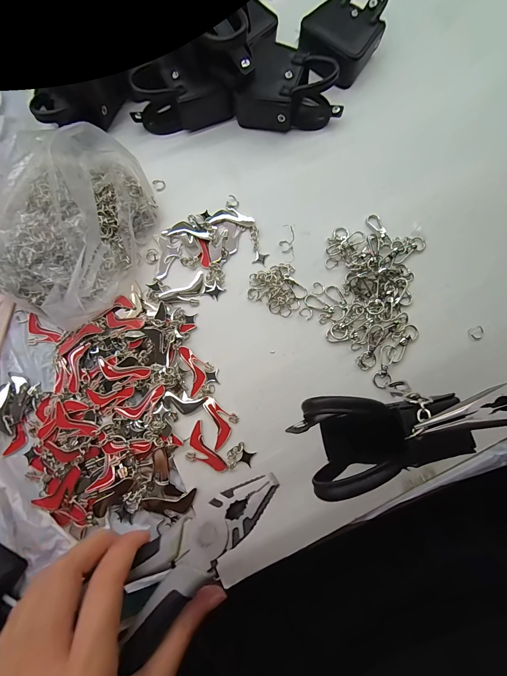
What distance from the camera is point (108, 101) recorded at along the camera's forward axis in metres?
0.306

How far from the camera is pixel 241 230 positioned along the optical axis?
295 millimetres

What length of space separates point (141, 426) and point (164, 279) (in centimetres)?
14.1

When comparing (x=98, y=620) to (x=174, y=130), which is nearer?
(x=98, y=620)

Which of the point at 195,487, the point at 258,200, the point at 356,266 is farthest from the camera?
the point at 258,200

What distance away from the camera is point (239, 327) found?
0.913 ft

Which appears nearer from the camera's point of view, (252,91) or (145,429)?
(145,429)

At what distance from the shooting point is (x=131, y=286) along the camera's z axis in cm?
28.6

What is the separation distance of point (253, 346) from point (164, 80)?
286 millimetres

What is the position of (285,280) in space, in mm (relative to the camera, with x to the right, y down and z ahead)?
(31, -56, 281)

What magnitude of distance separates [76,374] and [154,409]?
0.082m

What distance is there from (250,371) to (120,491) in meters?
0.150

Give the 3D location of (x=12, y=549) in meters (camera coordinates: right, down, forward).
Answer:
(-0.203, 0.178, 0.243)

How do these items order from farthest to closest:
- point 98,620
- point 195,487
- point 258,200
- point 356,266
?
point 258,200 → point 356,266 → point 195,487 → point 98,620

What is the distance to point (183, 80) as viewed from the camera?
0.956ft

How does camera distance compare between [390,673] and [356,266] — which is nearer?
[356,266]

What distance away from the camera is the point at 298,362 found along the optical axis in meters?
0.270

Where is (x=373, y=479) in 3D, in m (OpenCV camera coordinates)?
(0.067, 0.079, 0.161)

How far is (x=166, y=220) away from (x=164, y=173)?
2.34 inches

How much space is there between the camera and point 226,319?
0.919ft

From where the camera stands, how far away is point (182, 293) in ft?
0.922

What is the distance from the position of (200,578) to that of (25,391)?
226mm

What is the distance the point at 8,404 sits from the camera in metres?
0.265
